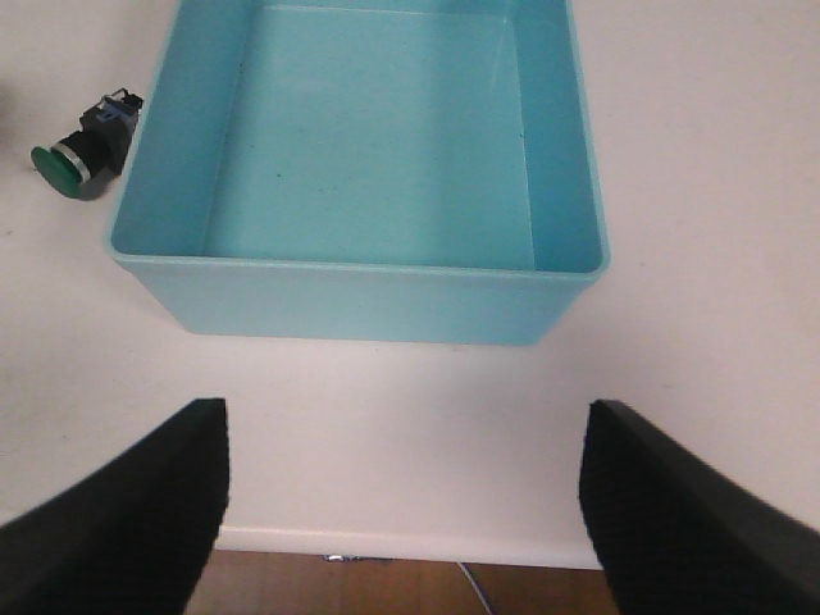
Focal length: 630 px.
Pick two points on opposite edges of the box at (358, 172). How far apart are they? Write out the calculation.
True size ≈ 23.5 cm
Edges: (127, 172), (593, 172)
Apparent size = 593 - 127 = 466 px
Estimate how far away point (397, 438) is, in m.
0.361
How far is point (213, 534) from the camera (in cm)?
10.9
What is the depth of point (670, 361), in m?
0.392
